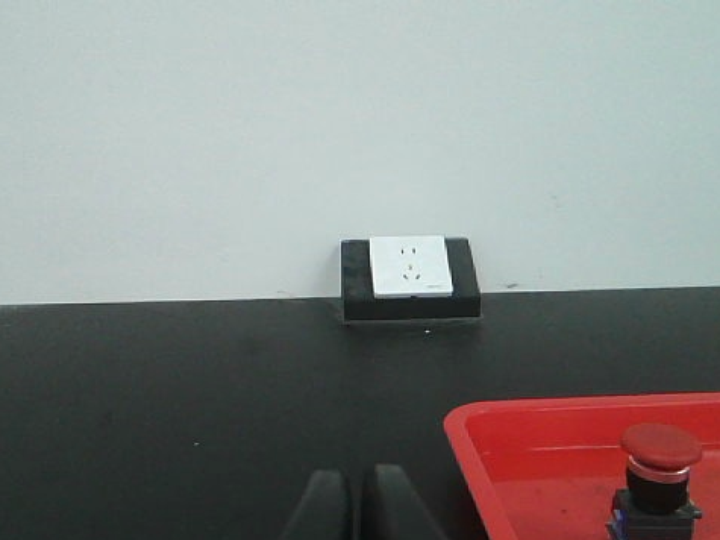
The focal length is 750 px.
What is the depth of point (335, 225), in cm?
85.2
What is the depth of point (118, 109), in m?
0.794
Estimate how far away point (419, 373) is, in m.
0.663
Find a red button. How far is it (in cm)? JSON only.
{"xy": [658, 446], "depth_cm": 37.2}
